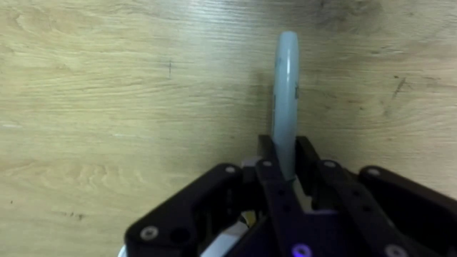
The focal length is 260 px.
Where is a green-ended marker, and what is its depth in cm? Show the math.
Position in the image: (286, 100)
Endpoints: (273, 105), (297, 106)
Size in pixels = sqrt((297 - 273)**2 + (106 - 105)**2) = 24 px
True size ~ 1.4 cm
Distance = focal length * true size / size in pixels = 260 * 1.4 / 24 = 15.2 cm
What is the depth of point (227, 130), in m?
0.289
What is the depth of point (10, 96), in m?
0.282
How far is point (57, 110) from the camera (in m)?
0.286
